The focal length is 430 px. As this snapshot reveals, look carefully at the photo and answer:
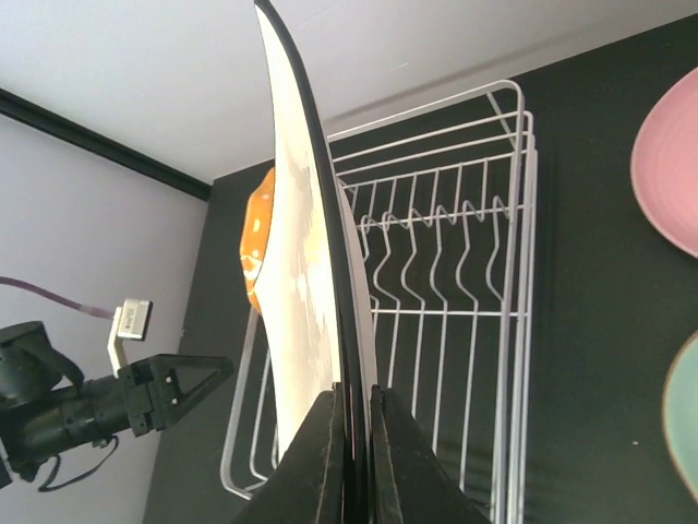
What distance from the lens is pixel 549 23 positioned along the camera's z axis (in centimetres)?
42.1

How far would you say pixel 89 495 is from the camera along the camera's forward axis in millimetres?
733

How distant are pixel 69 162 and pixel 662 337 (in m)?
0.876

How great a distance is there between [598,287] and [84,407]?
0.484m

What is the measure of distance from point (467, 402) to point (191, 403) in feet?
0.895

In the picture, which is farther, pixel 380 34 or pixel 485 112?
pixel 485 112

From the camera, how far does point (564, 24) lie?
0.420m

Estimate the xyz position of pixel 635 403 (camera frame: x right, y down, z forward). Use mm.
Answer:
(235, 113, 342)

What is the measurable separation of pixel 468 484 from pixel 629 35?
470 millimetres

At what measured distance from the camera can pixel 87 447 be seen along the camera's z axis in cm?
73.5

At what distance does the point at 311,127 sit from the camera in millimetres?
116

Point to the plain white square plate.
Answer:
(307, 251)

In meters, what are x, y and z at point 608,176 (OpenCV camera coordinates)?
(0.250, -0.082, 0.401)

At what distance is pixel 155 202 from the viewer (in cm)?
85.9

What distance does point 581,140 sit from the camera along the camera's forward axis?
426 millimetres

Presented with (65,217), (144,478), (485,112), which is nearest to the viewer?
(485,112)

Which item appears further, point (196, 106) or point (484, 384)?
point (196, 106)

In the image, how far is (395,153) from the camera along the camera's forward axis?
58.2 cm
